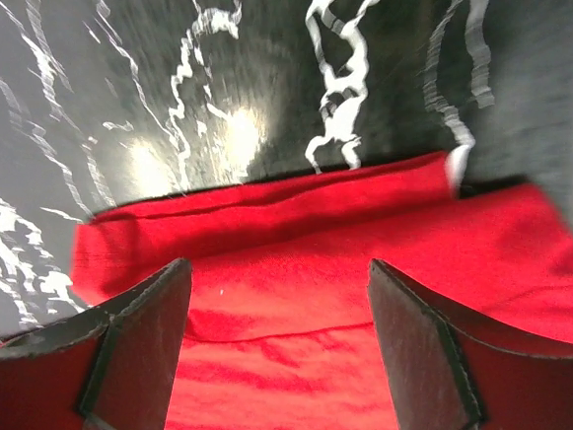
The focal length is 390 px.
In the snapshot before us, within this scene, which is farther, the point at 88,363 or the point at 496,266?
the point at 496,266

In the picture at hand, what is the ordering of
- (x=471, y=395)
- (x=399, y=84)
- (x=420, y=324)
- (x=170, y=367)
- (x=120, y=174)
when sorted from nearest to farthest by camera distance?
(x=471, y=395) → (x=420, y=324) → (x=170, y=367) → (x=399, y=84) → (x=120, y=174)

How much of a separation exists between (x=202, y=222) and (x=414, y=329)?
115 millimetres

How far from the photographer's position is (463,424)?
0.072 meters

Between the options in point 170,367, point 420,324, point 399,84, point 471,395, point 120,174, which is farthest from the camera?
point 120,174

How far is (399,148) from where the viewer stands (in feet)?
0.499

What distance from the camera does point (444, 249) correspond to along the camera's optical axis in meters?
0.153

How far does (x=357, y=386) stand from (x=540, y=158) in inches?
5.97

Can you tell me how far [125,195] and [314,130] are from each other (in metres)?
0.101

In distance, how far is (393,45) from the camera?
0.443 ft

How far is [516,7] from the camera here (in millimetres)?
123

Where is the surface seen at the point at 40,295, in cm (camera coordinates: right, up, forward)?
(-15.7, -5.1, 24.2)

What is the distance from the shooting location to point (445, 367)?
7.8 cm

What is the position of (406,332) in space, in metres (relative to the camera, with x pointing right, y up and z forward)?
(0.032, -0.031, 0.101)

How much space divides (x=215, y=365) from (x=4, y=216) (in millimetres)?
148

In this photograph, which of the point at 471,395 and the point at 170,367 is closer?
the point at 471,395

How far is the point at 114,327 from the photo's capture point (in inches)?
3.21

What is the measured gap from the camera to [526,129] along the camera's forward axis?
0.140 m

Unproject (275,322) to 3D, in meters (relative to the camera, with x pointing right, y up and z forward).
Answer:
(-0.006, -0.055, 0.198)

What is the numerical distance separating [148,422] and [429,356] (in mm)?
73

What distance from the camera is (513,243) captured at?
0.484 feet

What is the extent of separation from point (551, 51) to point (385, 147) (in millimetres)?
61

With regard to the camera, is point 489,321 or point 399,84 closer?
point 489,321
